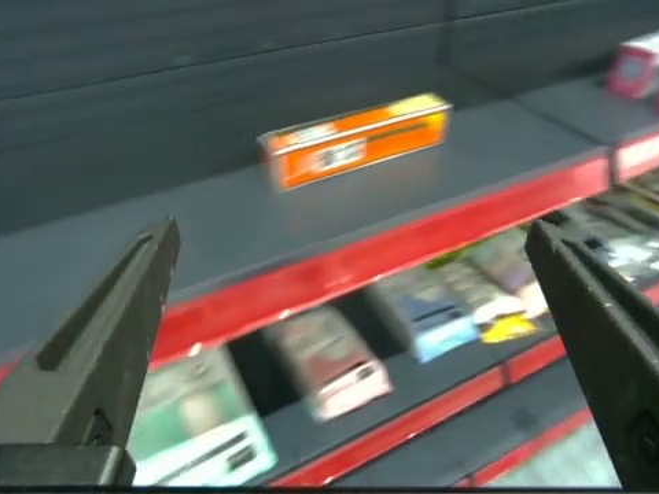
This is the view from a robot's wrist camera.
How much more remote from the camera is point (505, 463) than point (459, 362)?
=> Approx. 29.2 cm
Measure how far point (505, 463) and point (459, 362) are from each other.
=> Approx. 47.1 cm
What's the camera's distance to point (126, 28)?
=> Approx. 50.3 cm
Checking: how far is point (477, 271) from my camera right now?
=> Approx. 89.7 cm
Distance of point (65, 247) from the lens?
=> Approx. 40.1 cm
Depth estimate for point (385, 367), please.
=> Approx. 76.4 cm
